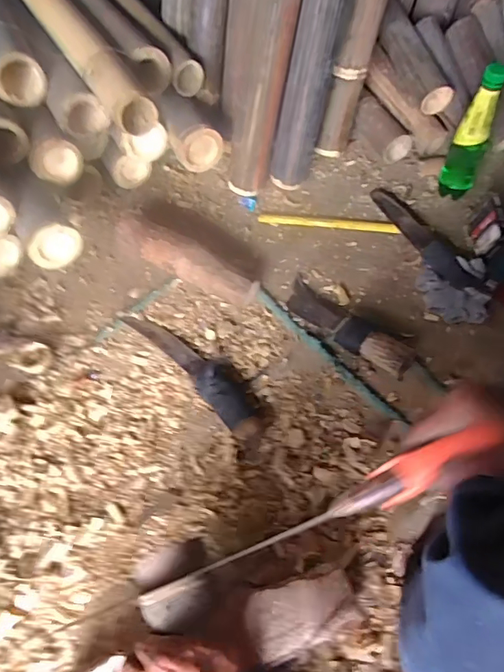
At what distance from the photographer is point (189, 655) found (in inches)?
16.65

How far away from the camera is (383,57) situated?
0.881 meters

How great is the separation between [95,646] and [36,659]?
0.219ft

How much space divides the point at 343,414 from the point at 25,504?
43.6cm

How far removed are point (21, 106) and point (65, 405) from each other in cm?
44.6

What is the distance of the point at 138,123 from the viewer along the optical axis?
69.0 centimetres

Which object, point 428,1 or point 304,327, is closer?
point 304,327

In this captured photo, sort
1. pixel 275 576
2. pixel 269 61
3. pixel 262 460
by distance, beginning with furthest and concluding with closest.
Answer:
pixel 269 61 > pixel 262 460 > pixel 275 576

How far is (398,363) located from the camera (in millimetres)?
652

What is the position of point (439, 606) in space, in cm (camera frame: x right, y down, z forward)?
(8.6, 12.3, 21.3)

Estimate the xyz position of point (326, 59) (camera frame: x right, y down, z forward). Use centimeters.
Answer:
(11.1, -40.4, 71.4)

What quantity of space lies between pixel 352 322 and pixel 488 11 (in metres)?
0.657

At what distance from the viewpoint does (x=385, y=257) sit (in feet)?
2.590

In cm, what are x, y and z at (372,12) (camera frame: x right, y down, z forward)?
(18.5, -48.8, 73.6)

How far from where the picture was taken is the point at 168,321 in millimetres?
772

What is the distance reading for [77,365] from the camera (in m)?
0.748

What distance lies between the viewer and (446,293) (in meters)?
0.726

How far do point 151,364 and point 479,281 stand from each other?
514 millimetres

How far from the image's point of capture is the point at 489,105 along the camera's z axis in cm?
68.6

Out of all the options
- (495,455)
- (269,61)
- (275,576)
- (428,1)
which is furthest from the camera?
(428,1)

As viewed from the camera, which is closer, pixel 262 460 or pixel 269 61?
pixel 262 460

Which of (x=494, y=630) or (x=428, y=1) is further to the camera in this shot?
(x=428, y=1)

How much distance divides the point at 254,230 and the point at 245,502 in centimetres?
45.1
